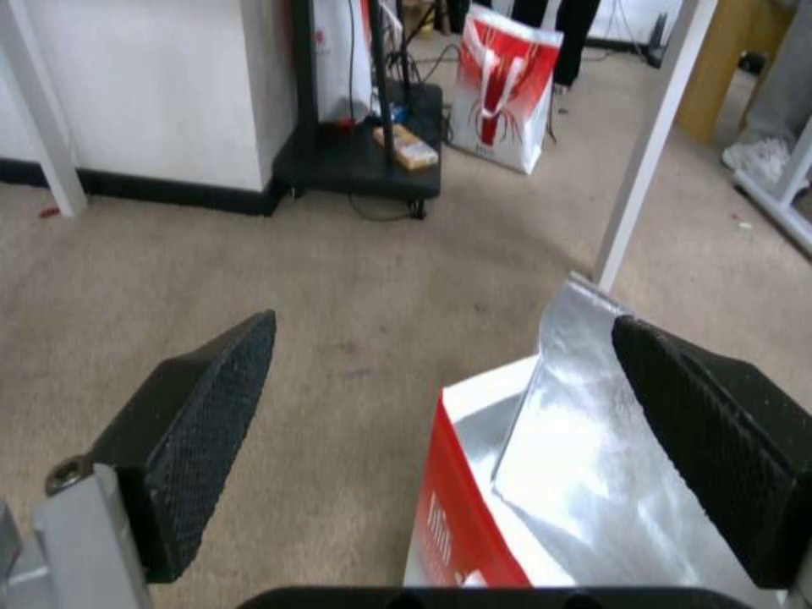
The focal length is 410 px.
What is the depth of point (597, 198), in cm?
121.3
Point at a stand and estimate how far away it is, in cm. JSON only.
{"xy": [326, 157], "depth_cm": 103.3}
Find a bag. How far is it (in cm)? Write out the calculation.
Pixel: (508, 57)
Edges: (456, 81), (550, 98)
Span in pixels = √((550 − 456)² + (98 − 81)²) = 96 px
Physical span ≈ 27.8 cm
Distance from the camera = focal length × physical span ÷ span in pixels = 410 × 27.8 ÷ 96 = 118.7 cm
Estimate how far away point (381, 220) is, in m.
1.011
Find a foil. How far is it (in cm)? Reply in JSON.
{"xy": [584, 474], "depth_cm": 43.6}
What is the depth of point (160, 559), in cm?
6.7
